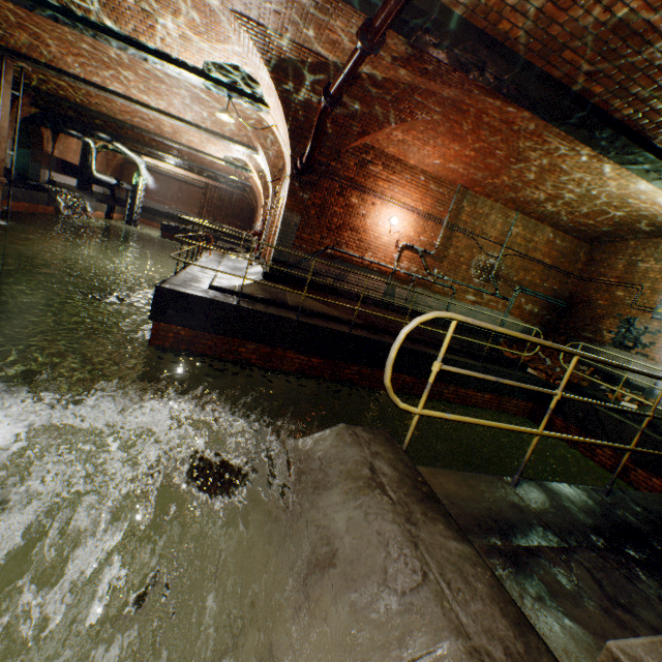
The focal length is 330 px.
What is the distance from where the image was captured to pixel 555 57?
3.98 m

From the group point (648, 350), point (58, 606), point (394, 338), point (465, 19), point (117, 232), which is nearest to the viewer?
point (58, 606)

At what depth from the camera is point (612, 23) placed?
347cm

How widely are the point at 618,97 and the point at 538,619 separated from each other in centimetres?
587

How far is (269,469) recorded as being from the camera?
218cm

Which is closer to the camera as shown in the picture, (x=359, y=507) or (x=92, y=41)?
(x=359, y=507)

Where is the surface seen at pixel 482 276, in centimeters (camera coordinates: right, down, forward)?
(482, -173, 1054)

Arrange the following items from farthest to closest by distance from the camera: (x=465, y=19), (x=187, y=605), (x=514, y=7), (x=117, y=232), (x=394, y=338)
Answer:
1. (x=117, y=232)
2. (x=394, y=338)
3. (x=465, y=19)
4. (x=514, y=7)
5. (x=187, y=605)

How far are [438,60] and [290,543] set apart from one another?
6092 millimetres

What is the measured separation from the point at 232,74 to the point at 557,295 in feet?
38.5

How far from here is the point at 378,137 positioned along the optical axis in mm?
8109

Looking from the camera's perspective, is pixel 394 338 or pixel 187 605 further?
pixel 394 338

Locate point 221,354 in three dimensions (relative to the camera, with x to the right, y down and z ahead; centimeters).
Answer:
(-227, 48, 688)

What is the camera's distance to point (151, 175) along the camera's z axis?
36875mm

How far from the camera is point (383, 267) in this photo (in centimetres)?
961

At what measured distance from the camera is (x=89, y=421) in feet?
31.1

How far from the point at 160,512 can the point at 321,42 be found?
702 centimetres

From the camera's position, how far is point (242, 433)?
24.6ft

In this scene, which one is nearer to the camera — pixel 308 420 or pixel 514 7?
pixel 514 7

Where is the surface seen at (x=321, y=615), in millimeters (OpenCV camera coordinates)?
(-40, 1153, 1339)

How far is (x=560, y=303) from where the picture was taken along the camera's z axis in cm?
1165

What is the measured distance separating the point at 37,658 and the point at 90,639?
0.99 feet

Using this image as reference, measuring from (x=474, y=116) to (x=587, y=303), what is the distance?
8065 millimetres
